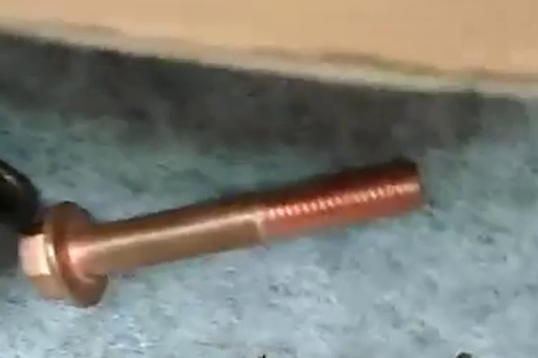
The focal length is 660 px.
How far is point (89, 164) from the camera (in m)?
0.124
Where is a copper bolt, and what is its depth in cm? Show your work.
Location: (69, 257)
Edges: (21, 261), (404, 212)
Span in the image = √((404 − 21)² + (261 − 212)²) = 386 px
Actual span ≈ 7.4 cm
Distance = focal length × actual span ÷ span in the image = 660 × 7.4 ÷ 386 = 12.7 cm
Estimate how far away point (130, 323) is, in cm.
14.6
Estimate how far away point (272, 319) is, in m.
0.139
